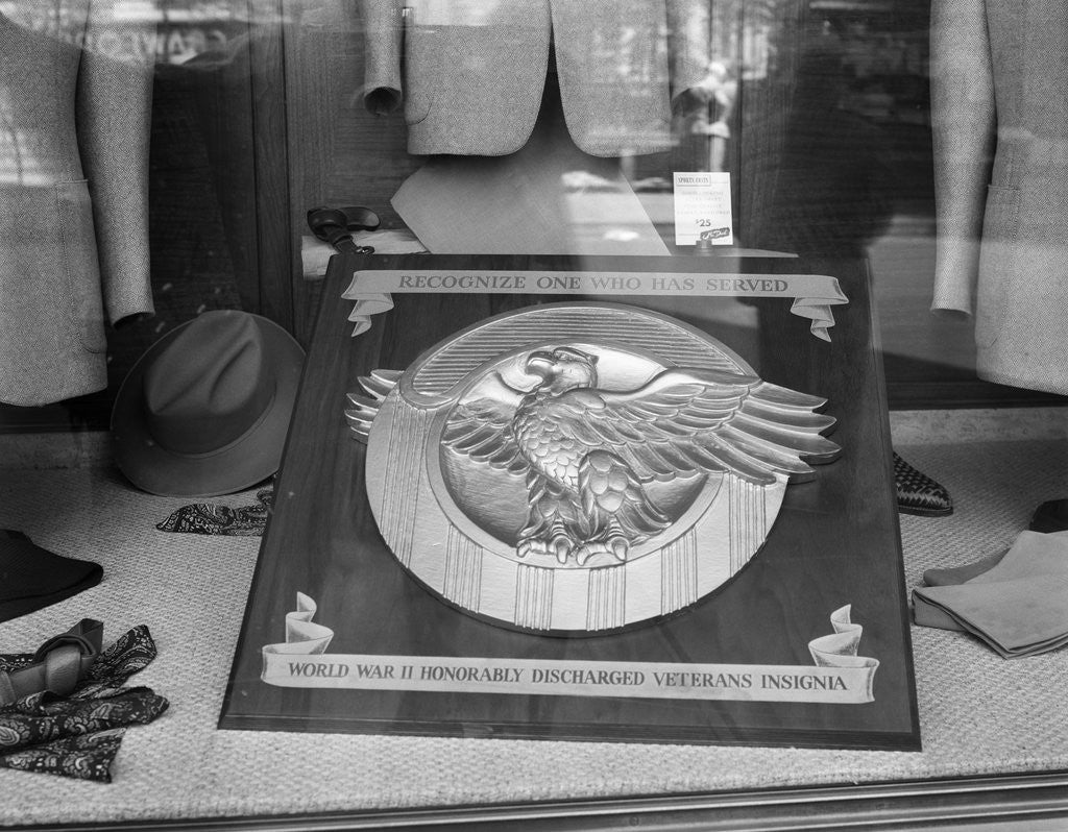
will need to grip the felt fedora hat, how wide is it
Give it in metres. Roughly is fine.
0.3 m.
is the hat crown over 0.3 m wide
Answer yes or no.
No.
How far apart are the hat crown @ (209, 385) and the patterned shoe @ (919, 491) in real space, point to point? Give it in metres. Roughly is fine.
1.1 m.
